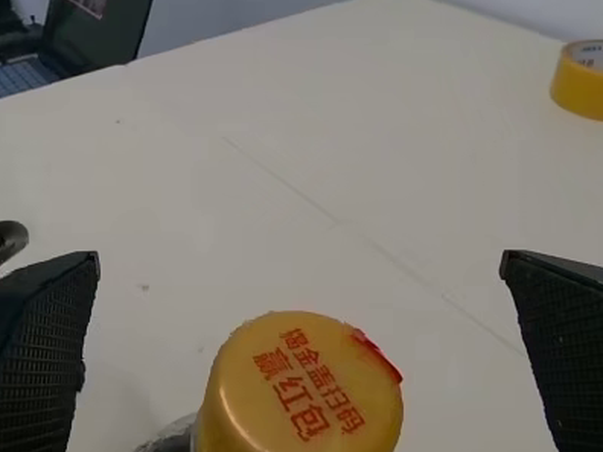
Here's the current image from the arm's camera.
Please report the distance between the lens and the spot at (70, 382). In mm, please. Roughly 84 mm
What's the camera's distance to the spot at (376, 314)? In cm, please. Roughly 33.0 cm
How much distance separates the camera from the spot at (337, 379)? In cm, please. Roughly 8.6 cm
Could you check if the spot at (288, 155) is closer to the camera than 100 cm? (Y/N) Y
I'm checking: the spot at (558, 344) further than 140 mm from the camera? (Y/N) N
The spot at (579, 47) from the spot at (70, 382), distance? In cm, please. Roughly 54.6 cm
